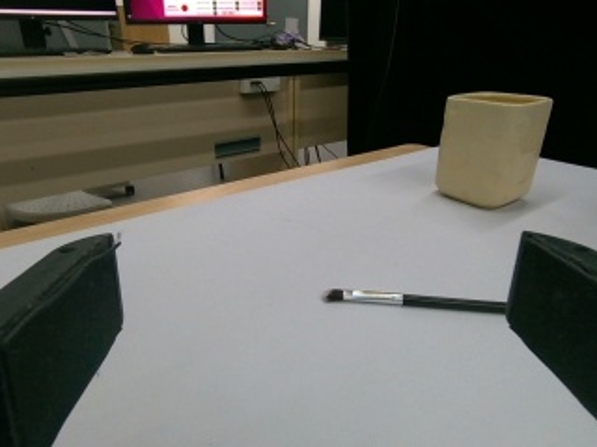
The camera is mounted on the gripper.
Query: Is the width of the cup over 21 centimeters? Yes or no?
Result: No
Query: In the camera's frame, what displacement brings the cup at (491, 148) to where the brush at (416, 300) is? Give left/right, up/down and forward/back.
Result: Left by 11.9 centimeters, down by 12.8 centimeters, back by 12.2 centimeters
